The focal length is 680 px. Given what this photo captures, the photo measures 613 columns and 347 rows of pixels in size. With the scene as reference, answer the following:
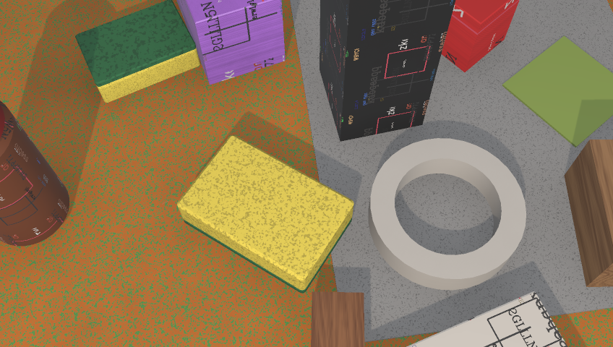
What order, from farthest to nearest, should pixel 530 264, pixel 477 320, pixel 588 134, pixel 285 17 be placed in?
pixel 285 17, pixel 588 134, pixel 530 264, pixel 477 320

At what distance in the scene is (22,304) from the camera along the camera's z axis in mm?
483

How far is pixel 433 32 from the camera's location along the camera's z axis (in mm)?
440

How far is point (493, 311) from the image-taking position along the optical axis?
0.45 meters

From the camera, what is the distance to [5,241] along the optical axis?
492 mm

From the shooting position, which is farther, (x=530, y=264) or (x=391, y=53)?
(x=530, y=264)

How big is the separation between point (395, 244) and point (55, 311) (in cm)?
24.4

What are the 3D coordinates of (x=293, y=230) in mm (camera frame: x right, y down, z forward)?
(-9, 39, 471)

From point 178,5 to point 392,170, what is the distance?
0.825 ft

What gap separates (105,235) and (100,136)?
0.09 m

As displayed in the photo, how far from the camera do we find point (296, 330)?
0.47 m

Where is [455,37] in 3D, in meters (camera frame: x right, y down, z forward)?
(0.120, -0.109, 0.547)

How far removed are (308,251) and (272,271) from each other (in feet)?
0.10

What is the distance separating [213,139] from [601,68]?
0.33 m

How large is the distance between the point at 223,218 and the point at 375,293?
11.9 centimetres

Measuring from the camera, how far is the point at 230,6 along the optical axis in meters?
0.50

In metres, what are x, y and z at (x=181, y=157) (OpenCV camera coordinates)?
(-0.098, -0.013, 0.537)

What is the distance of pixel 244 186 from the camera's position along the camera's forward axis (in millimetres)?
487

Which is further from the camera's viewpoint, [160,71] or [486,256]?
[160,71]

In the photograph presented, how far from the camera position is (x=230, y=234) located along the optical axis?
0.47 m

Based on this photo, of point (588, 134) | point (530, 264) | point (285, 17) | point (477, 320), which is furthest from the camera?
point (285, 17)

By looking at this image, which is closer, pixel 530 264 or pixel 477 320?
pixel 477 320

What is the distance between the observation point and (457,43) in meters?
0.55
